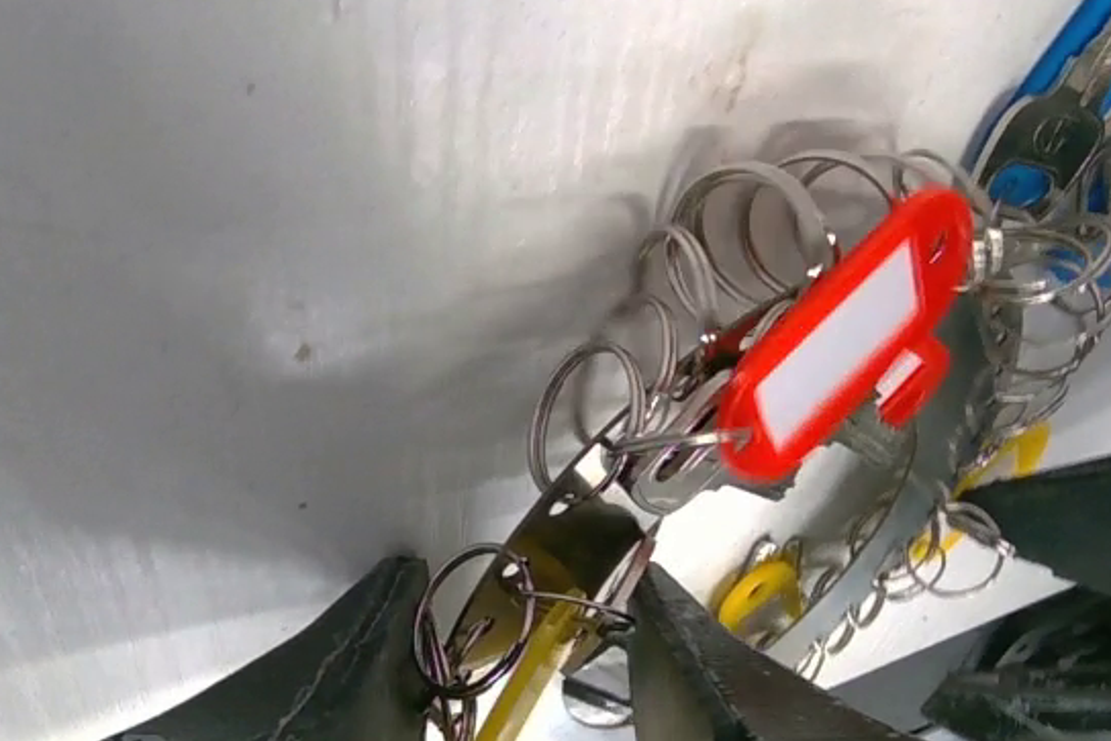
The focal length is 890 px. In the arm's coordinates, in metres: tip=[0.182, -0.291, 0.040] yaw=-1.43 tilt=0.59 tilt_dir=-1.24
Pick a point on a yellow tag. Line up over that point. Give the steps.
Yellow tag: pixel (558, 627)
Spot straight below the gripper: (528, 576)
Gap right in the picture ~ -0.003 m
Gap up in the picture ~ 0.003 m
Picture right, in the arm's axes = (cos(yaw), sin(yaw)) = (cos(-1.43), sin(-1.43)) = (0.140, -0.990)
Picture up, in the arm's axes = (-sin(yaw), cos(yaw)) = (0.990, 0.140)
Move = gap right * picture right + gap up * picture up = -0.003 * (0.140, -0.990) + 0.003 * (0.990, 0.140) = (0.003, 0.003) m
Target = tip + move = (0.182, -0.291) + (0.003, 0.003) = (0.185, -0.288) m
Length of the move = sqrt(0.003**2 + 0.003**2) = 0.004 m
Lined up before the move (within 0.02 m)? 0.004 < 0.02, so yes
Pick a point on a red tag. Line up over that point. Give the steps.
Red tag: pixel (852, 346)
Spot straight below the gripper: (528, 576)
Gap right in the picture ~ 0.046 m
Gap up in the picture ~ 0.040 m
Picture right, in the arm's axes = (cos(yaw), sin(yaw)) = (cos(-1.43), sin(-1.43)) = (0.140, -0.990)
Picture up, in the arm's axes = (-sin(yaw), cos(yaw)) = (0.990, 0.140)
Move = gap right * picture right + gap up * picture up = 0.046 * (0.140, -0.990) + 0.040 * (0.990, 0.140) = (0.046, -0.040) m
Target = tip + move = (0.182, -0.291) + (0.046, -0.040) = (0.228, -0.331) m
Length of the move = sqrt(0.046**2 + (-0.040)**2) = 0.061 m
Lined up before the move (within 0.02 m)? 0.061 >= 0.02, so no
